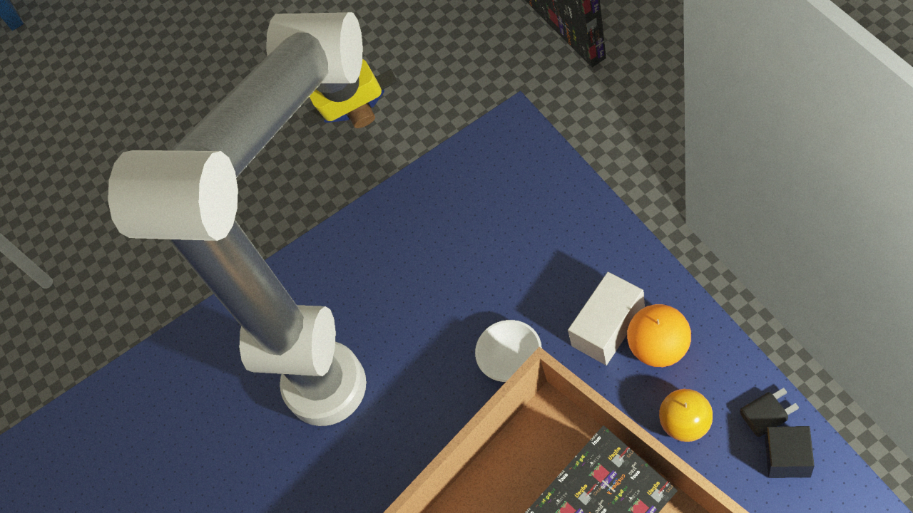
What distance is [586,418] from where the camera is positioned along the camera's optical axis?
4.253 ft

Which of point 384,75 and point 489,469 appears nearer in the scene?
point 489,469

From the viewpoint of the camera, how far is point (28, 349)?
237.9 centimetres

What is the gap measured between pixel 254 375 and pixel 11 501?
34.4 centimetres

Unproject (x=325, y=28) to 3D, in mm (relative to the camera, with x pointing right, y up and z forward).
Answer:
(-142, 249, 1191)

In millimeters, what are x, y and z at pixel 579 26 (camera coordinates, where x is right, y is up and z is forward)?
(265, 496, 2361)

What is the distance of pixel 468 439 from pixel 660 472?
0.725ft

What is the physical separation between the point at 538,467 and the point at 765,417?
0.266 metres

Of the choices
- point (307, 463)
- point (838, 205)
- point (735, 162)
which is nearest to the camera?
point (307, 463)

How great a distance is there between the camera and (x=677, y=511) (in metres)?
1.226

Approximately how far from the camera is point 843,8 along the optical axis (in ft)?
7.869

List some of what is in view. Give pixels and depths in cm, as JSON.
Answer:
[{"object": "bowl", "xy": [505, 348], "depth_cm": 135.7}, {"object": "plug", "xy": [766, 412], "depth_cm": 124.2}]

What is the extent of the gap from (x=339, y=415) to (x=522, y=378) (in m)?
0.239

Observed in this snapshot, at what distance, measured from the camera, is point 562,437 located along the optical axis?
4.236 ft

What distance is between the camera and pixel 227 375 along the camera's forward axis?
1417 mm

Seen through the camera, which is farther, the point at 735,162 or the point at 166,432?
the point at 735,162

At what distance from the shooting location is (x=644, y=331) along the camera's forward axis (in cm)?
126.8

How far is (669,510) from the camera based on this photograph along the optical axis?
4.029 ft
